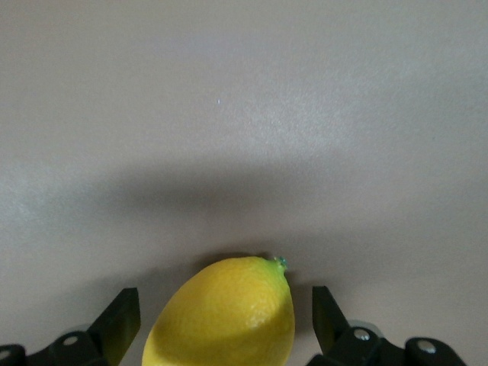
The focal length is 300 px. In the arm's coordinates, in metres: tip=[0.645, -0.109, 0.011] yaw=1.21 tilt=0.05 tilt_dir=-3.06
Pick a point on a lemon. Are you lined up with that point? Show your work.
Lemon: at (229, 316)
Spot straight below the gripper: (226, 291)
Gap right in the image ~ 0.004 m
Gap up in the image ~ 0.003 m
Image right, in the arm's axes = (cos(yaw), sin(yaw)) = (cos(1.21), sin(1.21)) = (0.353, 0.936)
Image up, in the arm's axes = (-sin(yaw), cos(yaw)) = (-0.936, 0.353)
Move = gap right * image right + gap up * image up = 0.004 * (0.353, 0.936) + 0.003 * (-0.936, 0.353) = (-0.001, 0.005) m
New position = tip + move = (0.645, -0.109) + (-0.001, 0.005) = (0.644, -0.104) m
Distance to move = sqrt((-0.001)**2 + 0.005**2) = 0.005 m
Lined up (within 0.02 m)? 0.005 < 0.02, so yes
